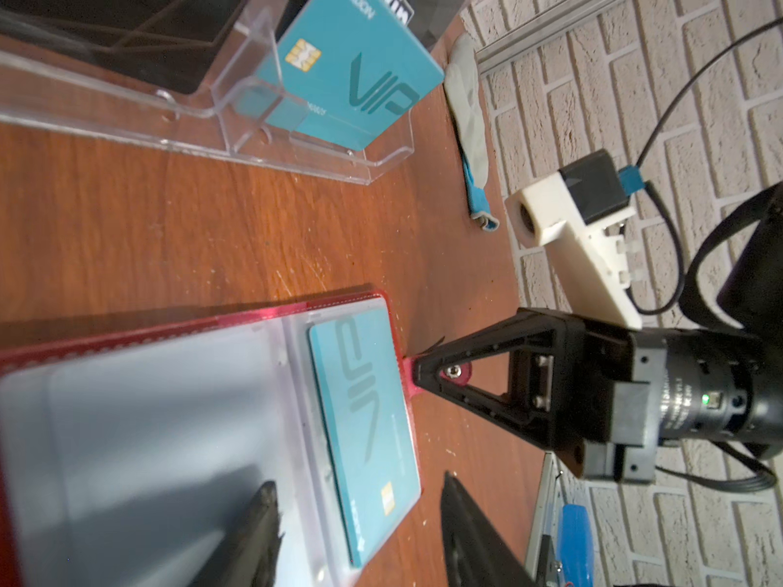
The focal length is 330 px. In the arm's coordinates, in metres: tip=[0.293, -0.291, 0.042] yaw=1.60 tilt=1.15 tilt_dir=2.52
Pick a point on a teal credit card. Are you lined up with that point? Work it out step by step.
Teal credit card: pixel (352, 343)
Spot straight below the gripper: (301, 489)
Gap right in the image ≈ 0.019 m
Gap up in the image ≈ 0.048 m
Image right, in the arm's axes = (cos(yaw), sin(yaw)) = (cos(1.60), sin(1.60)) = (-0.029, 1.000)
Image up, in the arm's axes = (-sin(yaw), cos(yaw)) = (-1.000, -0.029)
Move = gap right · image right + gap up · image up = 0.019 · (-0.029, 1.000) + 0.048 · (-1.000, -0.029) = (-0.049, 0.018) m
Goal = tip + move = (0.293, -0.291) + (-0.049, 0.018) = (0.244, -0.273) m
Distance to move = √((-0.049)² + 0.018²) = 0.052 m
Lined up (within 0.02 m)? 0.052 ≥ 0.02, so no
